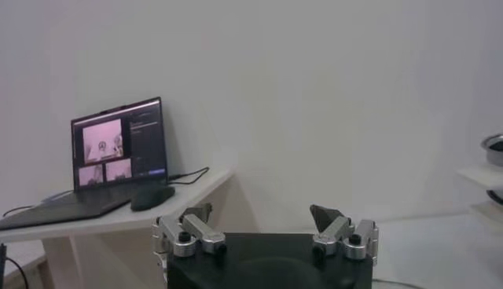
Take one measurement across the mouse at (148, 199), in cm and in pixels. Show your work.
Actual size ≈ 8.5 cm
Edge pixels: (130, 203), (173, 194)
Size in pixels = √((173 - 130)² + (203 - 194)²) = 44 px
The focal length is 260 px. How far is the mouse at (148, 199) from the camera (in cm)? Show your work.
Distance from the camera = focal length · actual size / size in pixels = 260 · 8.5 / 44 = 50.2 cm
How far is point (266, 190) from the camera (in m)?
0.74
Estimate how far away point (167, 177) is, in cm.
73.3
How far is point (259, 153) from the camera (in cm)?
73.1
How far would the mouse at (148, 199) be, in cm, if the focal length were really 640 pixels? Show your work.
Distance from the camera = focal length · actual size / size in pixels = 640 · 8.5 / 44 = 123.6 cm
